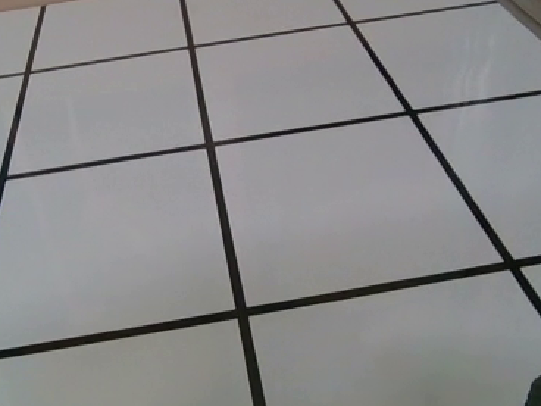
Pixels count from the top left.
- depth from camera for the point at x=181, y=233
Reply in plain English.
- The depth of the point at x=181, y=233 is 9.3 inches.
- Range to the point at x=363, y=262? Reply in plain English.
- The distance between the lens and the point at x=363, y=262 is 8.7 inches.
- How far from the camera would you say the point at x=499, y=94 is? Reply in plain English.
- The distance from the camera to the point at x=499, y=94 comes out to 11.7 inches.
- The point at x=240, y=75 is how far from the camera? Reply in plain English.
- The distance between the lens and the point at x=240, y=75 is 12.7 inches.
